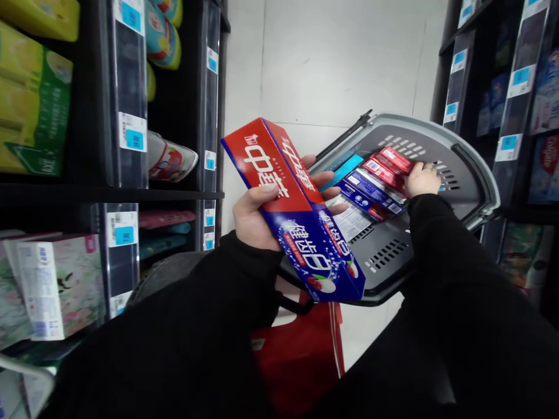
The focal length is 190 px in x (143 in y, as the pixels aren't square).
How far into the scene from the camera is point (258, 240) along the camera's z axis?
0.191 metres

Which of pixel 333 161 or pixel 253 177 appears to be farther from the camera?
pixel 333 161

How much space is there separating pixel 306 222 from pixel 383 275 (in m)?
0.361

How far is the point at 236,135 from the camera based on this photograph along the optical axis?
0.564 feet

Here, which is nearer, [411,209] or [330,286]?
[330,286]

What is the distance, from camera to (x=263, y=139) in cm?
16.0

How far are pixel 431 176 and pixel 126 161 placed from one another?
62.5cm

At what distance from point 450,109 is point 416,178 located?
18.27 inches

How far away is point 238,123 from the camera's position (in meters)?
0.745

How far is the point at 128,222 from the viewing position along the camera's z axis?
40.1 centimetres

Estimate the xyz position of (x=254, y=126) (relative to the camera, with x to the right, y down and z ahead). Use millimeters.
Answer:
(-20, -91, 161)

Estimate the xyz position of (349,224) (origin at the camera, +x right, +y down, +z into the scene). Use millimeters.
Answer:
(247, 72, 628)

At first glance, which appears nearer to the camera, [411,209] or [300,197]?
[300,197]

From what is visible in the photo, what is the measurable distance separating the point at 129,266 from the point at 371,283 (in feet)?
1.610

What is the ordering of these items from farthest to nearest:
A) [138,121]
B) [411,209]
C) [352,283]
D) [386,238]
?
[386,238] → [138,121] → [411,209] → [352,283]

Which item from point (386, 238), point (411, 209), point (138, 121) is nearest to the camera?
point (411, 209)

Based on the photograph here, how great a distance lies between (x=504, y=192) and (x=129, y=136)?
0.819 metres

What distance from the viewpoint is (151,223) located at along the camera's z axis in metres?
0.521

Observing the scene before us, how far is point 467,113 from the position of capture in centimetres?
50.1

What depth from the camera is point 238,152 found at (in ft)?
0.579

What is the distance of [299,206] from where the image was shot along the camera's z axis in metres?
0.159

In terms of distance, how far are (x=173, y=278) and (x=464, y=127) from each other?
90.4cm

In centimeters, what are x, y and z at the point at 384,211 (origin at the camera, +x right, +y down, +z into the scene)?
(35.2, 1.1, 57.6)
